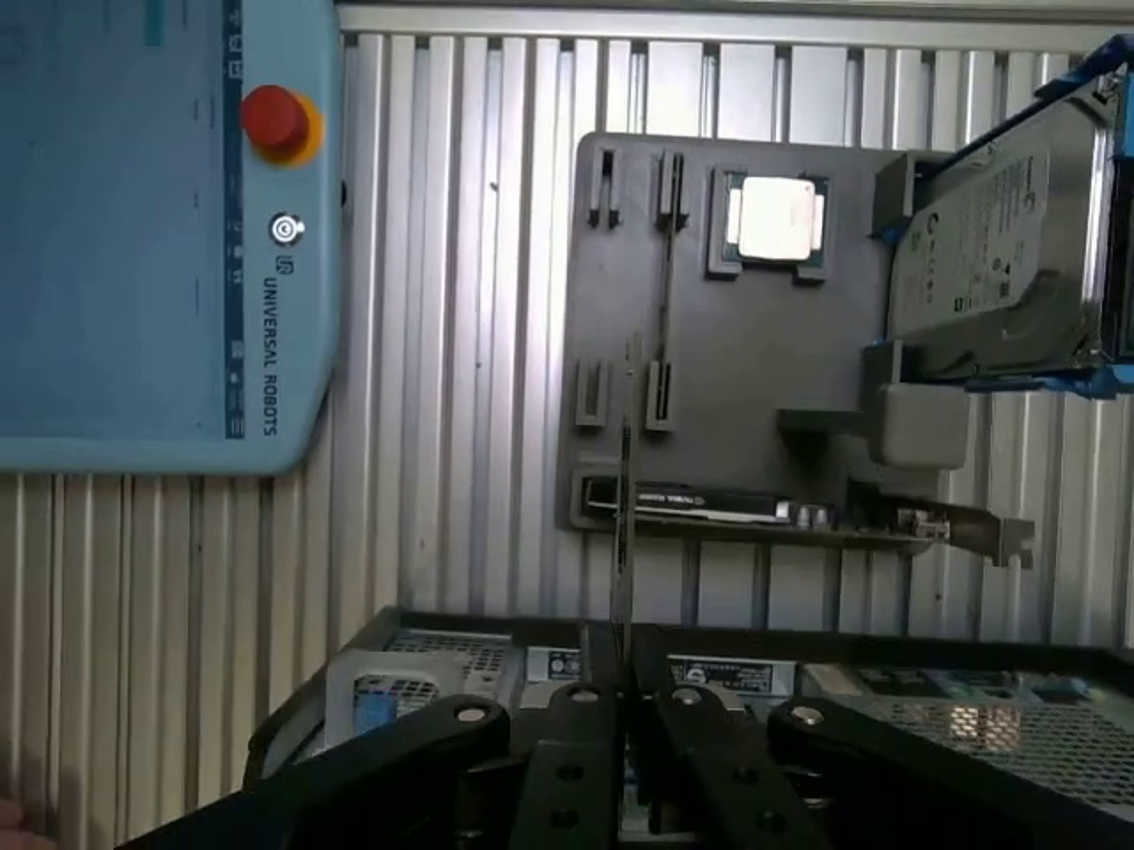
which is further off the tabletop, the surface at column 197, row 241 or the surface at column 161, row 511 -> the surface at column 197, row 241
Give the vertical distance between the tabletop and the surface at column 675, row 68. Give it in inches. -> approx. 0.0 inches
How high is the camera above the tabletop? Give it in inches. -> approx. 15.3 inches
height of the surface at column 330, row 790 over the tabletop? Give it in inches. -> approx. 12.1 inches
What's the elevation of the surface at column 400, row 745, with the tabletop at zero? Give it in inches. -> approx. 11.7 inches
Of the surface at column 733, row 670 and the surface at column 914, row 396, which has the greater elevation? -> the surface at column 914, row 396
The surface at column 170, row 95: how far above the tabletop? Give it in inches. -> approx. 1.5 inches
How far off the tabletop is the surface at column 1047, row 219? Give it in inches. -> approx. 5.3 inches
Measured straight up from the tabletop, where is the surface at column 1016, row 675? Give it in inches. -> approx. 1.1 inches
